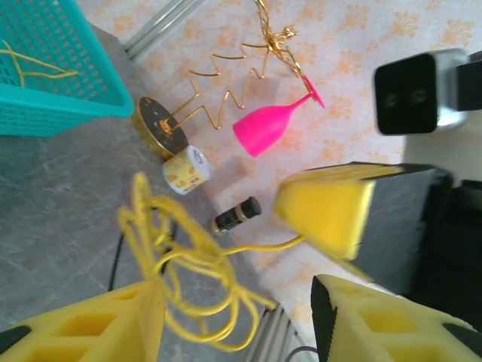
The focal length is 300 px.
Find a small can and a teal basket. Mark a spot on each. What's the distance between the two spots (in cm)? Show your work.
Small can: pixel (188, 169), depth ≈ 53.8 cm
Teal basket: pixel (50, 32), depth ≈ 36.7 cm
Gap across the image ≈ 22.0 cm
Depth gap = 53.8 - 36.7 = 17.1 cm
Total distance = √(gap across the image² + depth gap²) = √(22.0² + 17.1²) = 27.9 cm
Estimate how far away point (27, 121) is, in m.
0.292
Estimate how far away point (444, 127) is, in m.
0.150
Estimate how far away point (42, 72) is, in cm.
36.7
